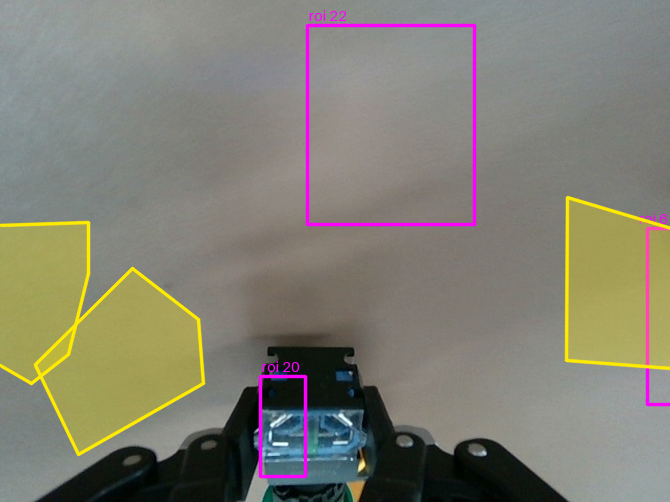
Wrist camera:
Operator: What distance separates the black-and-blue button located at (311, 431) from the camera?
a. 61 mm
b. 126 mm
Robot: b
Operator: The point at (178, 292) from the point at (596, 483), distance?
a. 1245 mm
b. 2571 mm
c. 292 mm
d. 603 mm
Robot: c
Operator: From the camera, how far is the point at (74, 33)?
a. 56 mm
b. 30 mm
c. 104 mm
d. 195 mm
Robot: c
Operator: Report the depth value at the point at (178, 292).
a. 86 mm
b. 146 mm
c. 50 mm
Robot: b
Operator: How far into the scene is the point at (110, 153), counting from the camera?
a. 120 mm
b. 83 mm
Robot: a
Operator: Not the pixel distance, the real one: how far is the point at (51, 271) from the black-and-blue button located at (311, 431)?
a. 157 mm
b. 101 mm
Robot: b
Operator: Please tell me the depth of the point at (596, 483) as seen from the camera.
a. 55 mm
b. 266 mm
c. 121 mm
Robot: b
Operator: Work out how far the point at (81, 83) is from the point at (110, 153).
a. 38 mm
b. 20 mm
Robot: b
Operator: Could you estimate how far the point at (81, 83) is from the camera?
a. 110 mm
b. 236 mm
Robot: a
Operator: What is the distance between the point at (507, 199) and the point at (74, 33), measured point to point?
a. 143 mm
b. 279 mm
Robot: a
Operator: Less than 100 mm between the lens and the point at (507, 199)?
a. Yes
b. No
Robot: b
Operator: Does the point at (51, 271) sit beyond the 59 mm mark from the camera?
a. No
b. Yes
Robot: b
